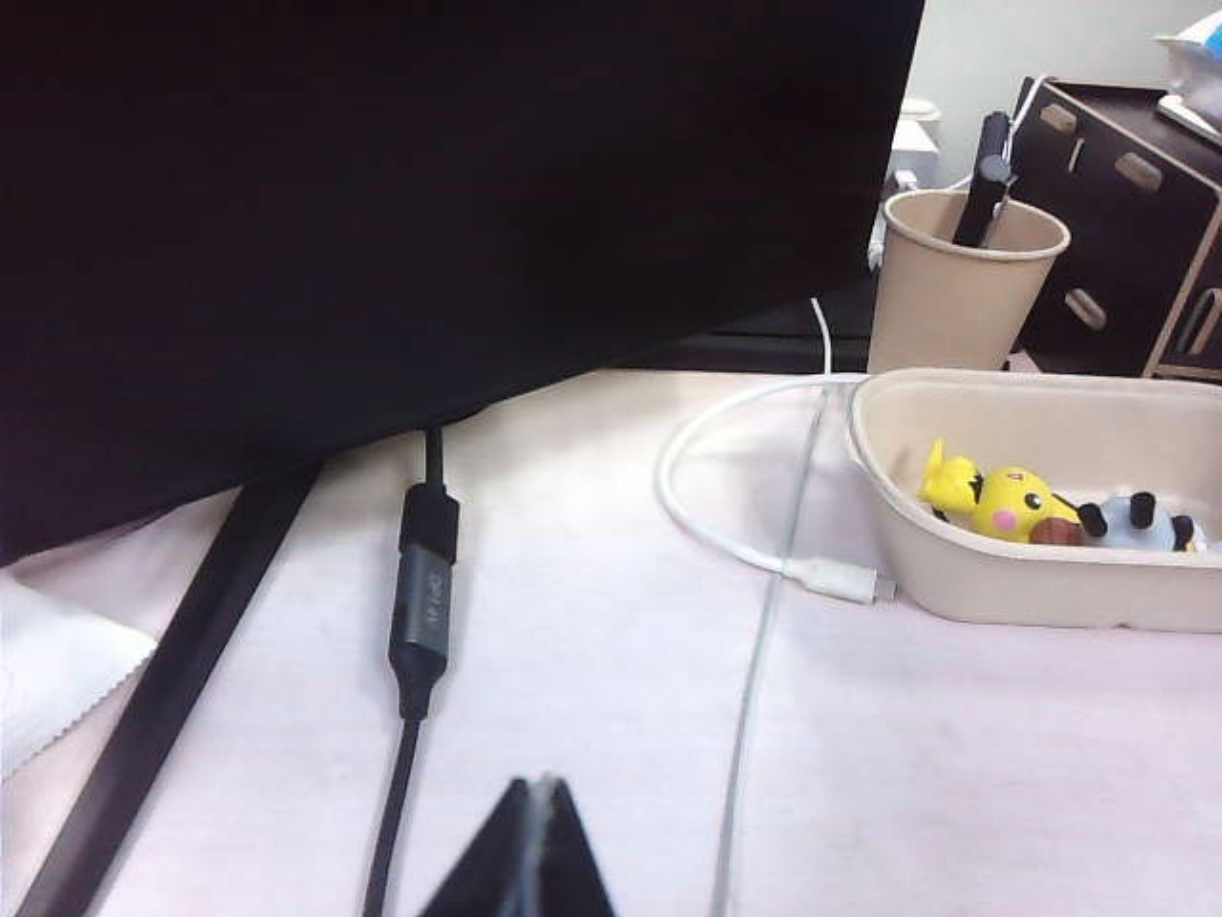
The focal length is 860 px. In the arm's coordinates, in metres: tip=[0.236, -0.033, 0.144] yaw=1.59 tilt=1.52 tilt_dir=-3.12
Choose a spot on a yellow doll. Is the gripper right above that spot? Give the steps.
Yellow doll: pixel (997, 497)
Spot straight below the gripper: below the picture
Offset right in the picture ≈ 0.149 m
Offset up in the picture ≈ 0.208 m
Picture right, in the arm's axes = (cos(yaw), sin(yaw)) = (cos(1.59), sin(1.59)) = (-0.019, 1.000)
Picture up, in the arm's axes = (-sin(yaw), cos(yaw)) = (-1.000, -0.019)
Move = offset right · picture right + offset up · picture up = 0.149 · (-0.019, 1.000) + 0.208 · (-1.000, -0.019) = (-0.211, 0.145) m
Target = tip + move = (0.236, -0.033) + (-0.211, 0.145) = (0.025, 0.112) m
Distance to move = √((-0.211)² + 0.145²) = 0.256 m
Lined up (within 0.02 m)? 0.256 ≥ 0.02, so no
